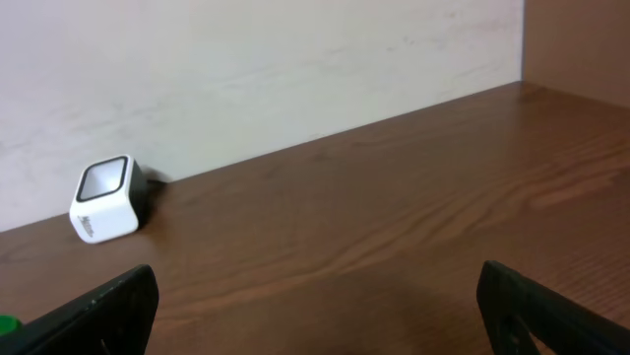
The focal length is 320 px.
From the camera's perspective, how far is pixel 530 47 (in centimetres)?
59.0

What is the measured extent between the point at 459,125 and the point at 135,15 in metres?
0.538

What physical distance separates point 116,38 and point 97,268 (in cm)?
33.8

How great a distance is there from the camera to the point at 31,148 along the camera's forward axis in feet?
1.746

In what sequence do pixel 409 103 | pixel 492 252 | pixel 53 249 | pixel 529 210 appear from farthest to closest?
pixel 409 103 > pixel 53 249 > pixel 529 210 > pixel 492 252

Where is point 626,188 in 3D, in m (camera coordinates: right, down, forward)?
(0.325, 0.013, 0.328)

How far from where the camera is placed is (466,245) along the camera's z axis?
0.315 meters

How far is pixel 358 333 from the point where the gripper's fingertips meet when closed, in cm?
19.6

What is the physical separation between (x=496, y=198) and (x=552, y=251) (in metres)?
0.088

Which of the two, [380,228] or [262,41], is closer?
[380,228]

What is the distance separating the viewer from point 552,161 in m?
0.395

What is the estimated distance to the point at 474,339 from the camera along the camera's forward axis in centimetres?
23.6

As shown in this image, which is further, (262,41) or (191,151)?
(191,151)

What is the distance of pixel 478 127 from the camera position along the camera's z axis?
1.674 ft

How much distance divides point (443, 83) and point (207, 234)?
19.84 inches

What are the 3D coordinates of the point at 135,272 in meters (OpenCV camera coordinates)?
(-0.049, 0.027, 0.088)

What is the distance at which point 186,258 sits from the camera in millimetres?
397

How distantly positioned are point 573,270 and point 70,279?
1.835ft

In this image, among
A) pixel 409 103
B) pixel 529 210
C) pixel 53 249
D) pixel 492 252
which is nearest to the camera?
pixel 492 252

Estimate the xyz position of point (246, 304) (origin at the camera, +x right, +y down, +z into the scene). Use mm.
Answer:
(-65, 126, 314)

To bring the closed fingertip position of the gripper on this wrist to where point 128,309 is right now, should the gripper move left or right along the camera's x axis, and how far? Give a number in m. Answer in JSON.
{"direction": "left", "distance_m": 0.046}

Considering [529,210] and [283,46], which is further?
[283,46]

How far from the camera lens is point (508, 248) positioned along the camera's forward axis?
0.978ft

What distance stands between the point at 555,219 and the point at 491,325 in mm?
296

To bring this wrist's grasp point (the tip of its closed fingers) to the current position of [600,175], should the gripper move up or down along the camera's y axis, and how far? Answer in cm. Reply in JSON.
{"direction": "up", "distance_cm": 3.6}

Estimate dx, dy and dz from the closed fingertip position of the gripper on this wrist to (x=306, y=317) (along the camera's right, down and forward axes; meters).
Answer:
(-0.005, 0.092, 0.192)

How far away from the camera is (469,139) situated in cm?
48.7
